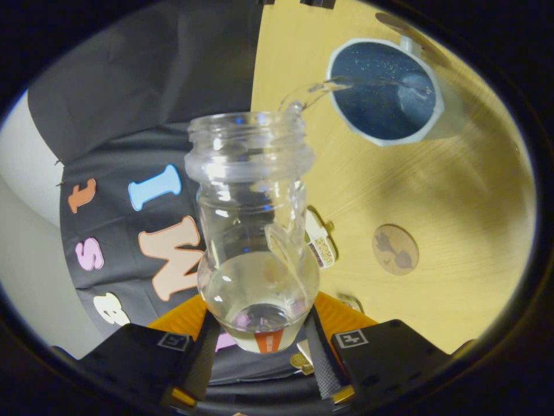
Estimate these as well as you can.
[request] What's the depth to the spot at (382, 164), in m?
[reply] 0.210 meters from the camera.
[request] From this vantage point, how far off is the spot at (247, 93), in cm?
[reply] It's roughly 83.1 centimeters from the lens.
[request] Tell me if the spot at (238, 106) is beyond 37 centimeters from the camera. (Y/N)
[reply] Y
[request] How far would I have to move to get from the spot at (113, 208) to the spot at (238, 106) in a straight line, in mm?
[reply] Approximately 942 millimeters.
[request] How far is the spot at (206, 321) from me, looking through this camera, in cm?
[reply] About 8.3 centimeters.
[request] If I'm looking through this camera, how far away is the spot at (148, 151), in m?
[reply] 0.836 meters or so.
